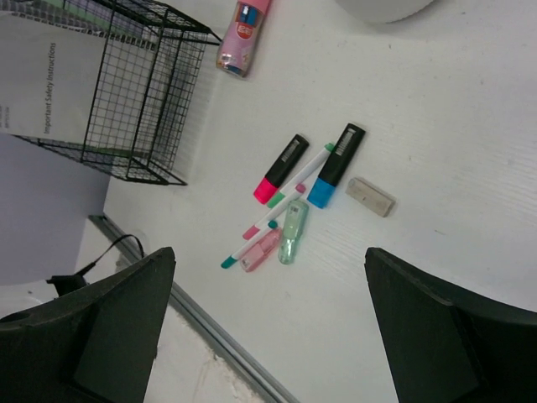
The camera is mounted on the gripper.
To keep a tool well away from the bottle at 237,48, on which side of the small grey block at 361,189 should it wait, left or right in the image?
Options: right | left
right
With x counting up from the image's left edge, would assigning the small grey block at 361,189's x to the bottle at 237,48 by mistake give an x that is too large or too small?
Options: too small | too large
too large
